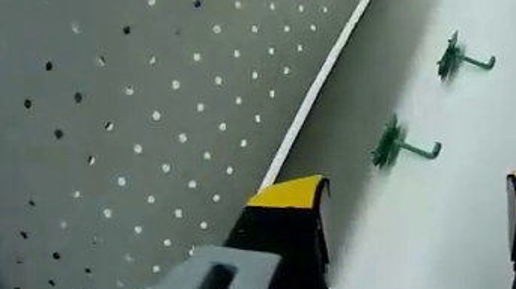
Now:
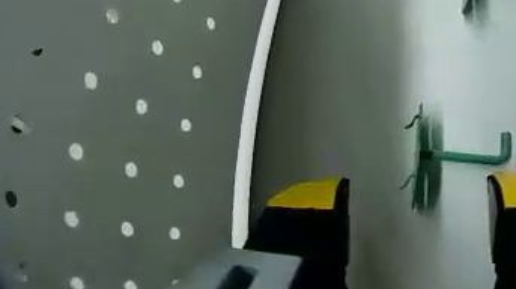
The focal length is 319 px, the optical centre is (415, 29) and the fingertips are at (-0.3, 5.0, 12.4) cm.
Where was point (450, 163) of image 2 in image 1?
[404, 149]
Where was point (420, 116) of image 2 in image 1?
[394, 121]
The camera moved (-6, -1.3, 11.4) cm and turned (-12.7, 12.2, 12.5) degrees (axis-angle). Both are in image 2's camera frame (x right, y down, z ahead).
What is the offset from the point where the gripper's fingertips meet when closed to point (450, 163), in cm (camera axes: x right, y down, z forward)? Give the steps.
Same point in image 1: (404, 149)
Lens distortion: small
Corrected for the turn = (404, 149) rotated by (12.7, -12.2, -12.5) degrees = (356, 82)
Parallax in x = 356 − 450 = -94 px
Pixels from centre = 356 − 415 = -59 px
Depth = (focal length × move right − pixels from centre × move ahead) ÷ parallax = (319 × (-6) − (-59) × 11.4) ÷ (-94) = (-1914 − (-672.6)) ÷ (-94) = -1241.4 ÷ (-94) = 13.2 cm
Right of the camera ≈ 1.6 cm
Down from the camera ≈ 5.9 cm
From the fingertips = (right, down, depth) − fingertips = (1.6, 5.9, 13.2) − (-0.3, 5.0, 12.4) = (1.9, 0.9, 0.8) cm
Between the fingers? maybe
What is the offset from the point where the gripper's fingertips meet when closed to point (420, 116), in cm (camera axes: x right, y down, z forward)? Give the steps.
Same point in image 1: (394, 121)
Lens distortion: small
Corrected for the turn = (394, 121) rotated by (12.7, -12.2, -12.5) degrees = (339, 60)
Parallax in x = 339 − 420 = -81 px
Pixels from centre = 339 − 415 = -76 px
Depth = (focal length × move right − pixels from centre × move ahead) ÷ parallax = (319 × (-6) − (-76) × 11.4) ÷ (-81) = (-1914 − (-866.4)) ÷ (-81) = -1047.6 ÷ (-81) = 12.9 cm
Right of the camera = (x − centre x) × depth ÷ focal length = (420 − 415) × 12.9 ÷ 319 = 0.2 cm
Down from the camera = (y − centre y) × depth ÷ focal length = (116 − 29) × 12.9 ÷ 319 = 3.5 cm
From the fingertips = (right, down, depth) − fingertips = (0.2, 3.5, 12.9) − (-0.3, 5.0, 12.4) = (0.5, -1.5, 0.5) cm
Between the fingers? maybe
